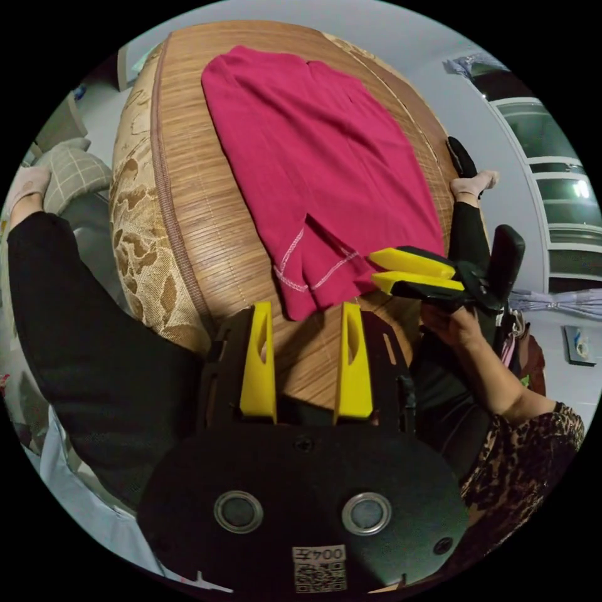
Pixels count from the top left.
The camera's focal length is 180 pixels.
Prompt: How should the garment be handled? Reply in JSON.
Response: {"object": "garment", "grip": "pinch the fabric gently at an edge", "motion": "lift slowly and keep it flat", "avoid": "pulling hard on the seams"}

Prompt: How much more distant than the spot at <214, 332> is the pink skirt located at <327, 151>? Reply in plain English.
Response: About 4.5 cm further away.

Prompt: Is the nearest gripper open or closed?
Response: It's open.

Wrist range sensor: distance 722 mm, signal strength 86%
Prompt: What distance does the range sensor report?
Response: The range sensor reports a distance of 722 mm.

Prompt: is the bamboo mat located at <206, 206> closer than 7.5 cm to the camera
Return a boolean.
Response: False

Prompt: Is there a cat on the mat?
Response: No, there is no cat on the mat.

